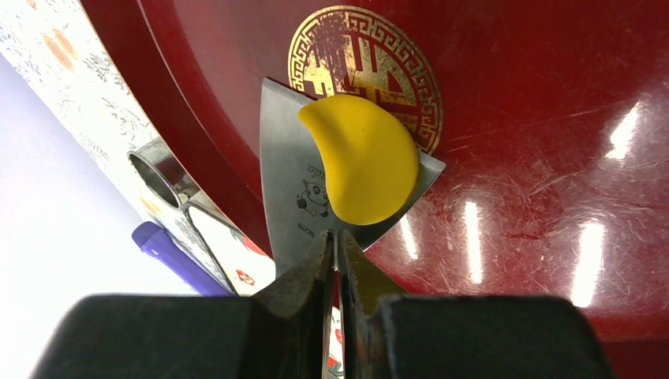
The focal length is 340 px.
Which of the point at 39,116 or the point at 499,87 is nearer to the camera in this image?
the point at 499,87

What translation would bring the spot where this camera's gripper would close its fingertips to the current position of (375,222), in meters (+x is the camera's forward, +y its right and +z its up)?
(-0.022, 0.015, 0.008)

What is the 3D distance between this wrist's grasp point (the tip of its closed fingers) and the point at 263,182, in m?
0.05

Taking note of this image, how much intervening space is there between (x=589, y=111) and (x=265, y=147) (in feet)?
0.40

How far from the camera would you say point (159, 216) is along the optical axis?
0.54 metres

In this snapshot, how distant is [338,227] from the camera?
14.9 cm

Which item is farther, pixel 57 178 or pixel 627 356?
pixel 57 178

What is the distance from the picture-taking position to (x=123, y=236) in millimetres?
716

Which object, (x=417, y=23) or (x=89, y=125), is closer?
(x=417, y=23)

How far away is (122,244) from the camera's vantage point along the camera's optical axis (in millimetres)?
718

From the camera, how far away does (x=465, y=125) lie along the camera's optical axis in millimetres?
114

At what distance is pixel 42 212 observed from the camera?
59.8cm

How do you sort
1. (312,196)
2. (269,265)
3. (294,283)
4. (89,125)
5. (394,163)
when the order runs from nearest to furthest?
(294,283) < (394,163) < (312,196) < (269,265) < (89,125)

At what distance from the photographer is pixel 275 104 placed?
15.2 centimetres

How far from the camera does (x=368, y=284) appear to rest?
85 mm

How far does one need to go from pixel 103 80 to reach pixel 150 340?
34.3cm

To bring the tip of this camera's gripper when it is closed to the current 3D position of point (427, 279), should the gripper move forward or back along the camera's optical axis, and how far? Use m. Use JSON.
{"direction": "forward", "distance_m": 0.039}

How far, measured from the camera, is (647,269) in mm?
108

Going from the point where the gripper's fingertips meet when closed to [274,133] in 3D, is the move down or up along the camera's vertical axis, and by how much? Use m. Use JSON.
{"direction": "up", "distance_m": 0.046}

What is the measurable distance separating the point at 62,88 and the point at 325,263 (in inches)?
17.63

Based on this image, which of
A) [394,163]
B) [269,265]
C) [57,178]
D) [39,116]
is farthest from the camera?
[57,178]

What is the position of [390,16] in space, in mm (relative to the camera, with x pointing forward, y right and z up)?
(104, 16, 54)

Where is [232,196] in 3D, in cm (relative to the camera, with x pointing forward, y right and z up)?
(24.6, -7.6, -0.2)

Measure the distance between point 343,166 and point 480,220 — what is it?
2.40 inches

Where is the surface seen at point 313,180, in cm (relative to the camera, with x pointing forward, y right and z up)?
(14.7, -1.0, 0.6)

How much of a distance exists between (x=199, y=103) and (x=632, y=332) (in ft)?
0.79
